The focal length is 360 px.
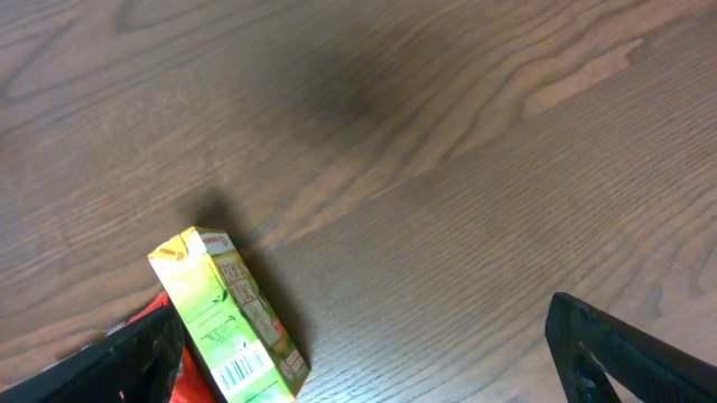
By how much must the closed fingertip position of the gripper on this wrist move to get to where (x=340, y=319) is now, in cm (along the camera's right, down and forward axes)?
(-1.2, 5.9, 18.9)

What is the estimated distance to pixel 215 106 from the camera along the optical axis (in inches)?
12.55

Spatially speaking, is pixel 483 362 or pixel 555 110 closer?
pixel 483 362

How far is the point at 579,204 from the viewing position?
28.7cm

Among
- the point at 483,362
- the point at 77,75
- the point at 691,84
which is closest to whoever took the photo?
the point at 483,362

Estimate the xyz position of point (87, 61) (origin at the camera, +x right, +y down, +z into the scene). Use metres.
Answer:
(-0.249, -0.129, 0.335)

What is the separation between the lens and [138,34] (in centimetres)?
33.6

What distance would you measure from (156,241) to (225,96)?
137 mm

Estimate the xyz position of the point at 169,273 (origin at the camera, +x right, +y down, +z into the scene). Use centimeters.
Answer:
(-12.3, 4.9, 24.0)

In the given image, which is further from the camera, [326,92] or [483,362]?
[326,92]

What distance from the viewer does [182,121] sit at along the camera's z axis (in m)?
0.319

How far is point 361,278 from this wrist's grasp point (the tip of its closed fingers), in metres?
0.195

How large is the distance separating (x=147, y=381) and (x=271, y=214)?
8.67 inches

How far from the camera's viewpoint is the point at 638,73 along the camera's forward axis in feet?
0.986

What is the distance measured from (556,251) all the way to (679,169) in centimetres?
12.0

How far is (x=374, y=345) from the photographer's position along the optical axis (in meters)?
0.279

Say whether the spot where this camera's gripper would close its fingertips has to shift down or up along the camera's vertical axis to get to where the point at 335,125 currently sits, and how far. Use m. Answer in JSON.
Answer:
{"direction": "up", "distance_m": 0.098}

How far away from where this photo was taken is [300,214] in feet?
0.979

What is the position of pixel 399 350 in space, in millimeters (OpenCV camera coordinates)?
(34, 116, 277)

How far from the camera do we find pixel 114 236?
30.5 centimetres

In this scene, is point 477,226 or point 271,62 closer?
point 477,226

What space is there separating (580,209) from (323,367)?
0.237 m

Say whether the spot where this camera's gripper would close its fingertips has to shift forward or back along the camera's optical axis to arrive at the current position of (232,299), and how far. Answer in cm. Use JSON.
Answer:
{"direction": "forward", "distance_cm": 14.1}

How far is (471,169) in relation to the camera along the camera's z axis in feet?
0.971

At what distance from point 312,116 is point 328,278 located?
136mm

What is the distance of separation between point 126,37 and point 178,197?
166 mm

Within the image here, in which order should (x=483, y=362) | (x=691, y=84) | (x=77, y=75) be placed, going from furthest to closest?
1. (x=77, y=75)
2. (x=691, y=84)
3. (x=483, y=362)
